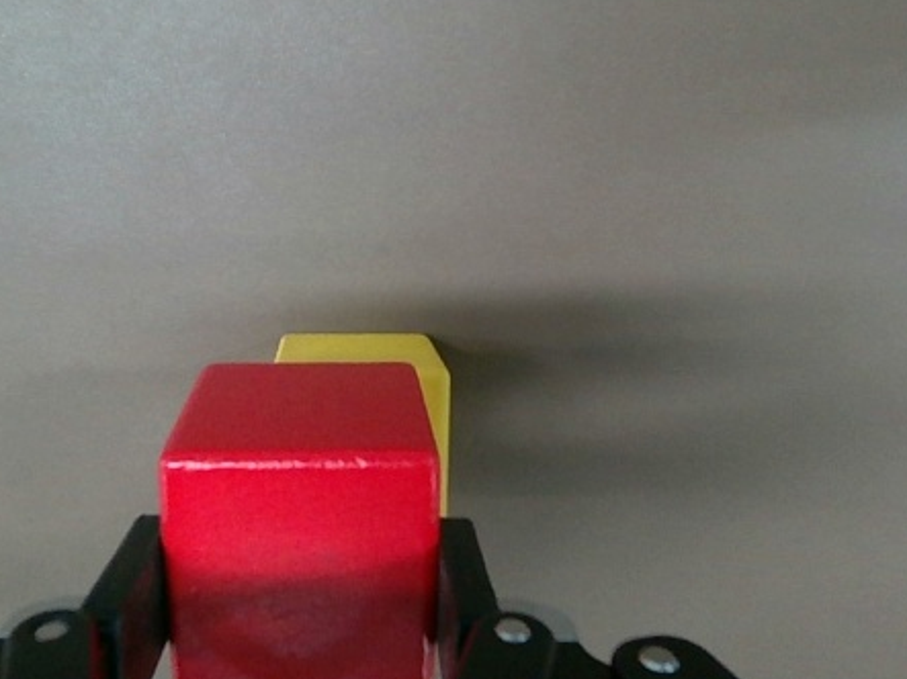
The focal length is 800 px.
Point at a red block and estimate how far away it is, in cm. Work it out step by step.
Pixel: (297, 467)
Opposite edges: (162, 527), (437, 527)
Size in pixels = 437 − 162 = 275 px
Physical size ≈ 5.0 cm
Distance = focal length × physical size ÷ size in pixels = 800 × 5.0 ÷ 275 = 14.5 cm
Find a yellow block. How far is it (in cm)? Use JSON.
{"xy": [301, 344], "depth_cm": 25.2}
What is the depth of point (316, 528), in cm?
14.4
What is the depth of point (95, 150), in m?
0.257
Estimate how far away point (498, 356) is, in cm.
26.9
